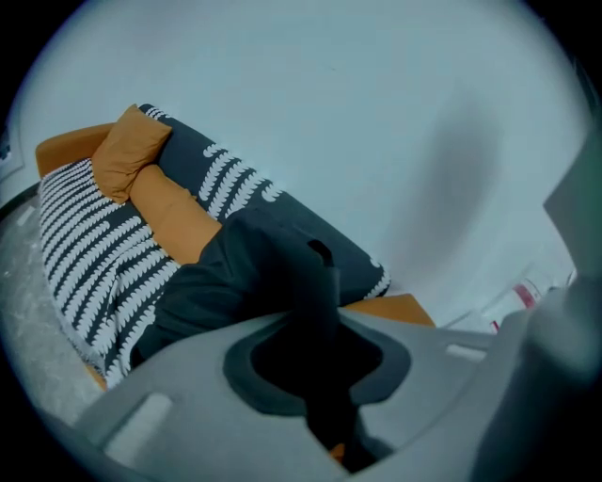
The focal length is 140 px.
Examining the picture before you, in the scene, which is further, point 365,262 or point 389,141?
point 365,262

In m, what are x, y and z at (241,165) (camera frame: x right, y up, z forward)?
(-0.200, 0.245, 0.405)

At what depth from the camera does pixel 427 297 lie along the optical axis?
0.464 m

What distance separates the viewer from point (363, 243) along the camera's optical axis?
0.447 m

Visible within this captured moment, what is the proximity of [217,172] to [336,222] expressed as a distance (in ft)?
1.368

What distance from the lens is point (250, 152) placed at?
1.313 ft

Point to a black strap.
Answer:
(324, 278)

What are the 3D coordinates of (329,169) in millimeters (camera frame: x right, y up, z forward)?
(75, 203, 377)

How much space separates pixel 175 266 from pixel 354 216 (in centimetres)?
56.4

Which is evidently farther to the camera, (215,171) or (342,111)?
(215,171)

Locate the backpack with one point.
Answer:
(225,274)

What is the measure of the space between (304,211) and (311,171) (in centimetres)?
12.0

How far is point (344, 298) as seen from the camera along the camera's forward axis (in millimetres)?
425

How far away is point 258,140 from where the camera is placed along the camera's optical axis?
1.241 feet

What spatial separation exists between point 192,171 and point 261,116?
303mm

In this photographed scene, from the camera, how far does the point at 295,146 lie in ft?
1.203

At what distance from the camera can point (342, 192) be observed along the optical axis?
1.298 feet

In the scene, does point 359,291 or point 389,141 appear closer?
point 389,141

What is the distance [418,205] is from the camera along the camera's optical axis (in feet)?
1.157
